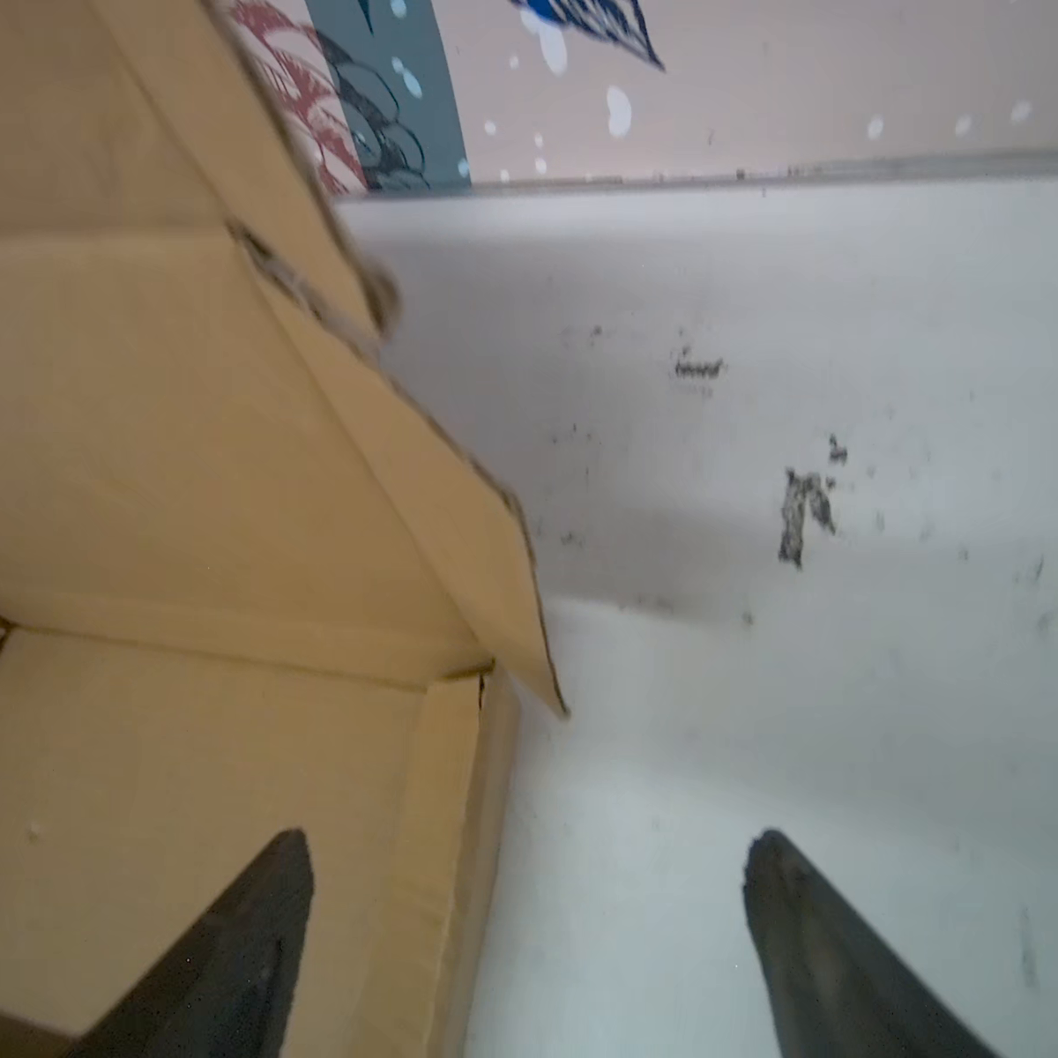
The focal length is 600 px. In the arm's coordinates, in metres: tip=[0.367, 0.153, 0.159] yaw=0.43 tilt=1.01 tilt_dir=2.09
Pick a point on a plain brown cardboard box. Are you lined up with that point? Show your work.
Plain brown cardboard box: pixel (41, 317)
Spot straight below the gripper: (583, 882)
Gap right in the picture ≈ -0.094 m
Gap up in the picture ≈ 0.092 m
Picture right, in the arm's axes = (cos(yaw), sin(yaw)) = (cos(0.43), sin(0.43)) = (0.909, 0.417)
Picture up, in the arm's axes = (-sin(yaw), cos(yaw)) = (-0.417, 0.909)
Move = gap right × picture right + gap up × picture up = -0.094 × (0.909, 0.417) + 0.092 × (-0.417, 0.909) = (-0.124, 0.044) m
New position = tip + move = (0.367, 0.153) + (-0.124, 0.044) = (0.243, 0.197) m
Distance to move = √((-0.124)² + 0.044²) = 0.132 m
Lined up (within 0.02 m)? 0.132 ≥ 0.02, so no
